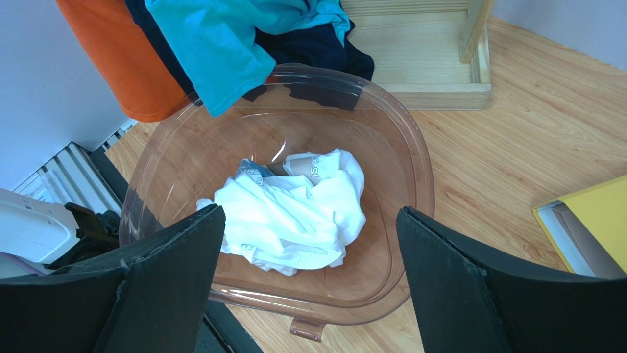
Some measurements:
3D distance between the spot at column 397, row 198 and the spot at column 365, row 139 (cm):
11.8
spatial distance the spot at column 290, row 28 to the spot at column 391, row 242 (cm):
39.9
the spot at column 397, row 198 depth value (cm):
49.7
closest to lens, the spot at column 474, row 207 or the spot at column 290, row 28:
spot at column 474, row 207
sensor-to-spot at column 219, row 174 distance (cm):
57.7
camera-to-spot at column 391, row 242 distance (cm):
47.2
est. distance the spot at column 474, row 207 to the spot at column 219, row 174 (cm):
42.9
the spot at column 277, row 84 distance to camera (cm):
52.9
